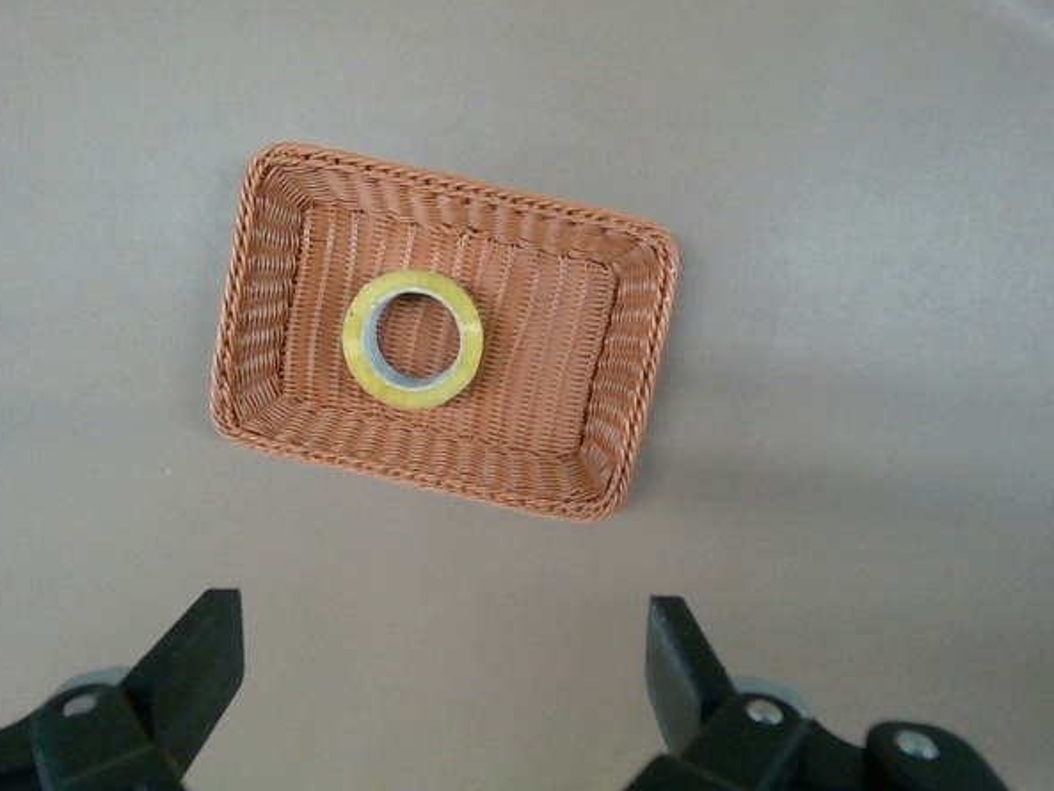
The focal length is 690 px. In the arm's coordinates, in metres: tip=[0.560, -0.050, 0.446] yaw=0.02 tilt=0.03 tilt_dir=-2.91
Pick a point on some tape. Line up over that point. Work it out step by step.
Tape: at (404, 391)
Spot straight below the gripper: (493, 395)
Gap right in the image ≈ -0.071 m
Gap up in the image ≈ 0.010 m
Image right, in the arm's axes = (cos(yaw), sin(yaw)) = (cos(0.02), sin(0.02)) = (1.000, 0.020)
Image up, in the arm's axes = (-sin(yaw), cos(yaw)) = (-0.020, 1.000)
Move = gap right × image right + gap up × image up = -0.071 × (1.000, 0.020) + 0.010 × (-0.020, 1.000) = (-0.071, 0.009) m
New position = tip + move = (0.560, -0.050) + (-0.071, 0.009) = (0.489, -0.041) m
Distance to move = √((-0.071)² + 0.009²) = 0.072 m
Already lined up (within 0.02 m)? 0.072 ≥ 0.02, so no
